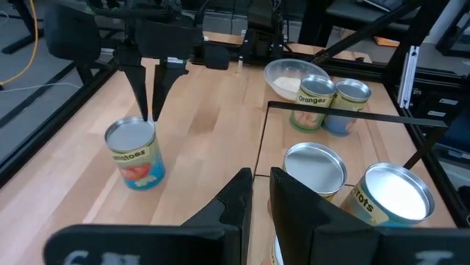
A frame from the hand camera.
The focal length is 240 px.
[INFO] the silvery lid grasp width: 64 mm
